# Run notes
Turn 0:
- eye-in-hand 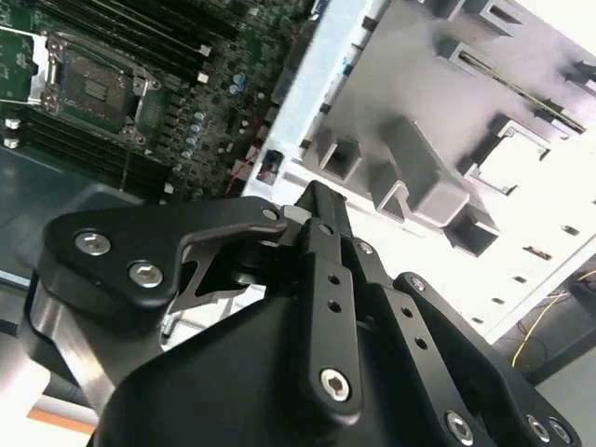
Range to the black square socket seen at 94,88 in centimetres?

32.6

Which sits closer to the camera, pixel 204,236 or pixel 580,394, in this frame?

pixel 204,236

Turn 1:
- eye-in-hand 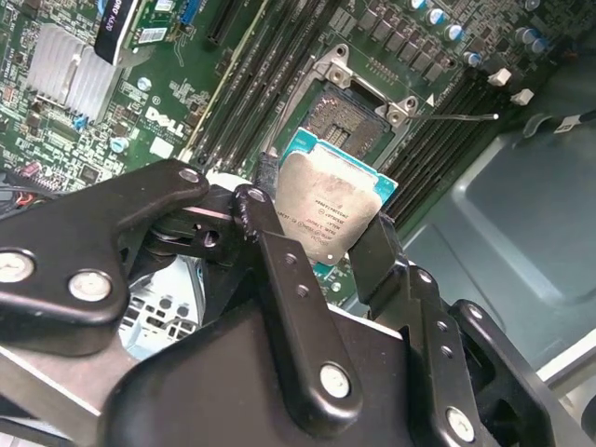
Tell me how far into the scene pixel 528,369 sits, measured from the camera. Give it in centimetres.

9.8

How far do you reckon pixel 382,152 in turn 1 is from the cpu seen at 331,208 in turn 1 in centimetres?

13.0

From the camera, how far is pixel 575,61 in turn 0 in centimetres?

30.9

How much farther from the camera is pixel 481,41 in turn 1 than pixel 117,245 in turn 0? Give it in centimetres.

14.9

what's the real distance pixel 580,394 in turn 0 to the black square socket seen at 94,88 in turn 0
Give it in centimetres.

210.2

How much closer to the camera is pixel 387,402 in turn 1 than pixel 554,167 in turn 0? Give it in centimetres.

29.6

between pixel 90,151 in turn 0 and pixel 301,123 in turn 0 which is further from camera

pixel 90,151 in turn 0

